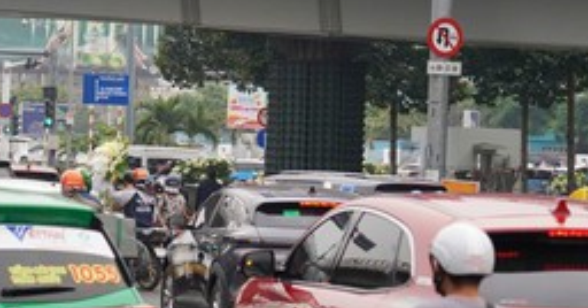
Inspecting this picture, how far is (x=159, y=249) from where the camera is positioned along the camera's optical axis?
21805 millimetres

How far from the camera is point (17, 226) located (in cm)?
730

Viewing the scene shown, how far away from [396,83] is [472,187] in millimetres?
28055

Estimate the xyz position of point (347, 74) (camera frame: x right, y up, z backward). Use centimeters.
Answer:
(104, 153, -3311)

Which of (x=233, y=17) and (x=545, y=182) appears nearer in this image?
(x=233, y=17)

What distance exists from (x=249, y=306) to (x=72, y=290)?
2291 mm

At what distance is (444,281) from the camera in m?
5.54

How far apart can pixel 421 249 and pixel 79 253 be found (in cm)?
149

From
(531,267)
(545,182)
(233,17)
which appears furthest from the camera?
(545,182)

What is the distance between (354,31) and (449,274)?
2408cm

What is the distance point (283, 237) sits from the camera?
14.5 metres

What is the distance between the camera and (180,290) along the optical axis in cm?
1645

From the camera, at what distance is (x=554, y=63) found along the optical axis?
4300 centimetres

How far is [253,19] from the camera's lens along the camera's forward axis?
30.3m

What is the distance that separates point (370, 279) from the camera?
7.84 metres

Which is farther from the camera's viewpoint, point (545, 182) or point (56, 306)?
point (545, 182)

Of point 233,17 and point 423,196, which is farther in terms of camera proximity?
point 233,17

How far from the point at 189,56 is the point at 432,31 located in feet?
104

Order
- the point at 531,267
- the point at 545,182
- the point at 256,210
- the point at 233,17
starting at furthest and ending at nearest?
the point at 545,182, the point at 233,17, the point at 256,210, the point at 531,267

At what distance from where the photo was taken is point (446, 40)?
20838mm

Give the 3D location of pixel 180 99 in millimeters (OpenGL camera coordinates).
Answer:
(-4891, 2330, -73306)

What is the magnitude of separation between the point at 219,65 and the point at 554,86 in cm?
1104

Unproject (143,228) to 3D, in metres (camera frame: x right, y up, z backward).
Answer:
(-1.86, -0.92, -20.99)
